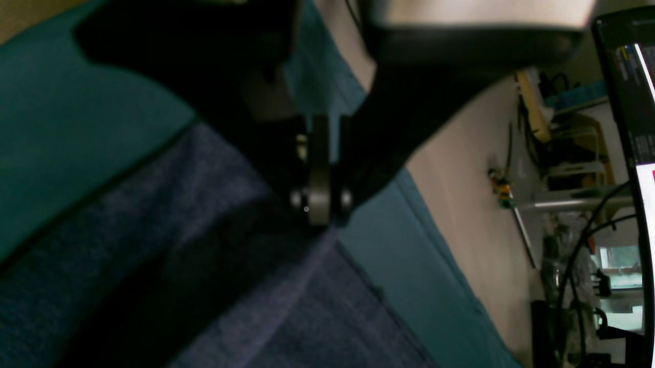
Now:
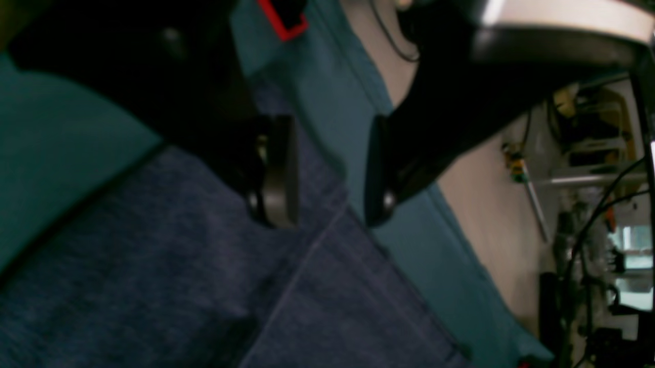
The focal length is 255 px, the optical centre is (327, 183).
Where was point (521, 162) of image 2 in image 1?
[507, 188]
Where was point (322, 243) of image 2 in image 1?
[308, 287]
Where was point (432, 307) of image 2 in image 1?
[430, 352]
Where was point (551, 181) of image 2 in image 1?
[535, 205]
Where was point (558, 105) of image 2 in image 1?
[534, 131]
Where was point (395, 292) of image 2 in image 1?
[390, 339]
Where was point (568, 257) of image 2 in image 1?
[556, 283]
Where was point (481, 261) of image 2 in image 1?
[475, 294]
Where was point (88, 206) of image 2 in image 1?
[19, 259]
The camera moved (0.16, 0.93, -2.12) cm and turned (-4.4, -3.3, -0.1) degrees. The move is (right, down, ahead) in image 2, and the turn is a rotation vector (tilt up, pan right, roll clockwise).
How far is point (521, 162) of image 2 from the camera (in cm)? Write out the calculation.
Match in image 1: (507, 188)
Lens distortion: too large to triangulate
Estimated depth ≈ 50.6 cm
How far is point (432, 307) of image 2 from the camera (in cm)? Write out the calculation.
Match in image 1: (430, 352)
Lens distortion: too large to triangulate
Estimated depth ≈ 29.7 cm
